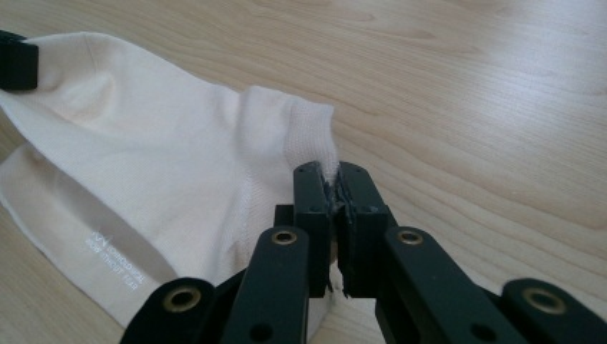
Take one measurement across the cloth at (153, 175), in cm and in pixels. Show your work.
True size ≈ 12.3 cm
Endpoints: (110, 313), (186, 74)
Apparent size = √((186 − 110)² + (313 − 74)²) = 251 px
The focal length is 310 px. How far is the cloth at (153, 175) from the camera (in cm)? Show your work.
Depth = focal length × true size / apparent size = 310 × 12.3 / 251 = 15.2 cm
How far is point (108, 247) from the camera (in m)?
0.149
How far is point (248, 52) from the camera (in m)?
0.236
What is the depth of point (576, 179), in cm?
16.7
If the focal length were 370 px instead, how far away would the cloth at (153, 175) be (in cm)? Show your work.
Depth = focal length × true size / apparent size = 370 × 12.3 / 251 = 18.1 cm
